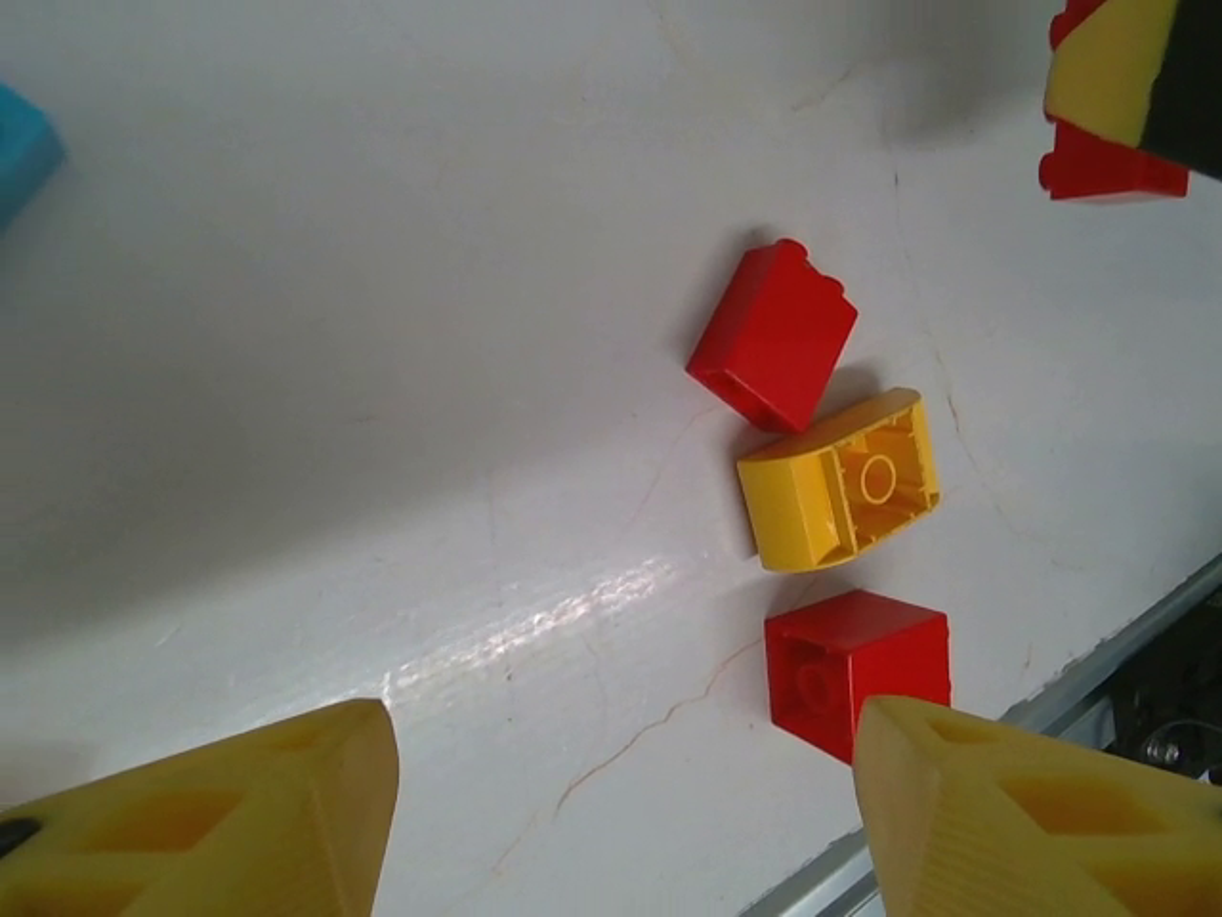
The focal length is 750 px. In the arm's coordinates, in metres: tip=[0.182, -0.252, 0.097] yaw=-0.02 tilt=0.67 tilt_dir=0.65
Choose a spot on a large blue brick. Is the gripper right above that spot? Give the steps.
Large blue brick: pixel (31, 151)
Spot straight below the gripper: (428, 605)
Error right in the picture ≈ -0.064 m
Error up in the picture ≈ 0.081 m
Picture right, in the arm's axes = (cos(yaw), sin(yaw)) = (cos(-0.02), sin(-0.02)) = (1.000, -0.020)
Picture up, in the arm's axes = (-sin(yaw), cos(yaw)) = (0.020, 1.000)
Move = error right · picture right + error up · picture up = -0.064 · (1.000, -0.020) + 0.081 · (0.020, 1.000) = (-0.062, 0.082) m
Goal = tip + move = (0.182, -0.252) + (-0.062, 0.082) = (0.120, -0.170) m
Length of the move = √((-0.062)² + 0.082²) = 0.103 m
Lined up (within 0.02 m)? 0.103 ≥ 0.02, so no
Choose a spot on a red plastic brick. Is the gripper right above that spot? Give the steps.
Red plastic brick: pixel (774, 339)
Spot straight below the gripper: (428, 605)
Error right in the picture ≈ 0.083 m
Error up in the picture ≈ 0.059 m
Picture right, in the arm's axes = (cos(yaw), sin(yaw)) = (cos(-0.02), sin(-0.02)) = (1.000, -0.020)
Picture up, in the arm's axes = (-sin(yaw), cos(yaw)) = (0.020, 1.000)
Move = error right · picture right + error up · picture up = 0.083 · (1.000, -0.020) + 0.059 · (0.020, 1.000) = (0.084, 0.057) m
Goal = tip + move = (0.182, -0.252) + (0.084, 0.057) = (0.266, -0.195) m
Length of the move = √(0.084² + 0.057²) = 0.102 m
Lined up (within 0.02 m)? 0.102 ≥ 0.02, so no
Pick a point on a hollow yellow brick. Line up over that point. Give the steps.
Hollow yellow brick: pixel (829, 491)
Spot straight below the gripper: (428, 605)
Error right in the picture ≈ 0.099 m
Error up in the picture ≈ 0.020 m
Picture right, in the arm's axes = (cos(yaw), sin(yaw)) = (cos(-0.02), sin(-0.02)) = (1.000, -0.020)
Picture up, in the arm's axes = (-sin(yaw), cos(yaw)) = (0.020, 1.000)
Move = error right · picture right + error up · picture up = 0.099 · (1.000, -0.020) + 0.020 · (0.020, 1.000) = (0.099, 0.018) m
Goal = tip + move = (0.182, -0.252) + (0.099, 0.018) = (0.281, -0.234) m
Length of the move = √(0.099² + 0.018²) = 0.101 m
Lined up before the move (within 0.02 m)? 0.101 ≥ 0.02, so no
